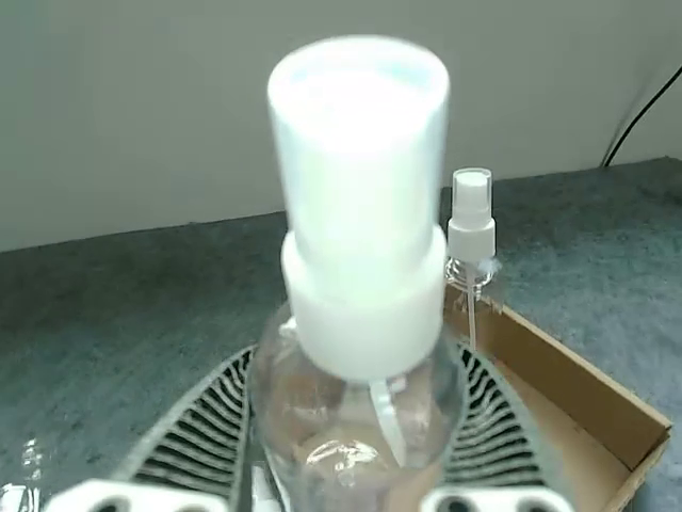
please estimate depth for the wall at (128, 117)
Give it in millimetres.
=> about 379 millimeters
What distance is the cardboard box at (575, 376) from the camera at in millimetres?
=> about 278 millimeters
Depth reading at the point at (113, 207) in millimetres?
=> about 423 millimeters
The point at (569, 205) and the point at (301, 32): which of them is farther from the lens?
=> the point at (569, 205)
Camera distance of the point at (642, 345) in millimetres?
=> about 335 millimeters
